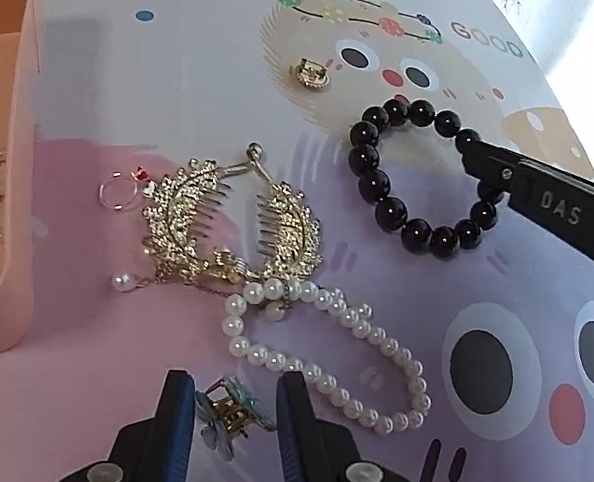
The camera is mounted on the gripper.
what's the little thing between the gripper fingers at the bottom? a small blue and gold hair clip
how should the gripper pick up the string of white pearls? pinch a few beads gently and lift slowly so it doesn't snag
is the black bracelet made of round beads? yes, round shiny beads
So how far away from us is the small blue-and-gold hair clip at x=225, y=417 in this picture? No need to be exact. 16 centimeters.
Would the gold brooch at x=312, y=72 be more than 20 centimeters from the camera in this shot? Yes.
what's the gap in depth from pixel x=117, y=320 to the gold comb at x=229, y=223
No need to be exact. 3 centimeters.
